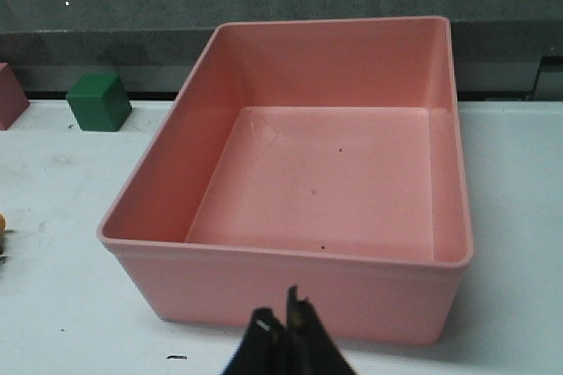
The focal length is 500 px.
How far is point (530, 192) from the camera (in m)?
0.458
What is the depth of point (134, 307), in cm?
41.7
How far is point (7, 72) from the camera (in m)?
0.637
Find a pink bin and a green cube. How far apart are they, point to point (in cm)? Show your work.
Pink bin: pixel (302, 164), depth ≈ 51.9 cm
Green cube: pixel (99, 102), depth ≈ 58.0 cm
Gap in the image plane ≈ 24.3 cm
Depth gap = 58.0 − 51.9 = 6.1 cm
Total distance = √(gap in the image plane² + depth gap²) = √(24.3² + 6.1²) = 25.1 cm
